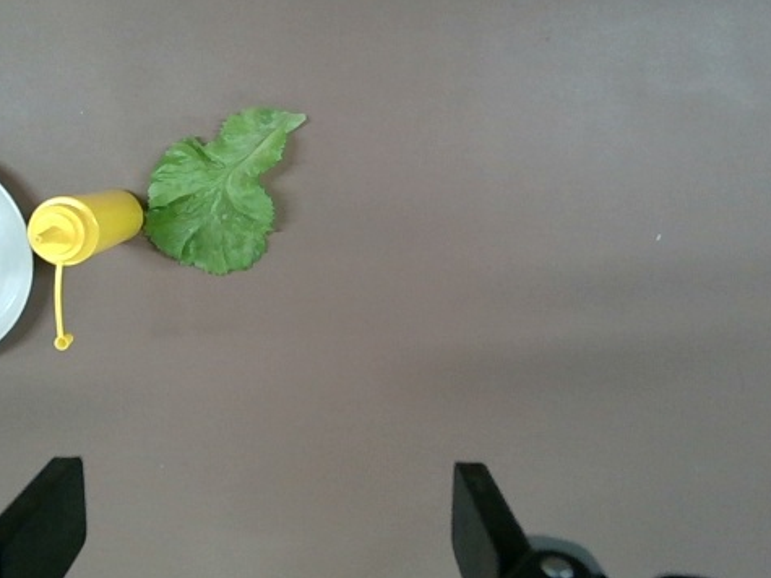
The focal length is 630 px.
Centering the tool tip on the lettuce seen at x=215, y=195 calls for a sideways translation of 7.3 cm left.
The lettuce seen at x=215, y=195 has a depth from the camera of 54.8 cm.
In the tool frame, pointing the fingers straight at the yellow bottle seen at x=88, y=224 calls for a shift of 14.2 cm left and 4.4 cm up.
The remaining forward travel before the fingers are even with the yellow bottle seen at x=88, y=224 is 27.4 cm.
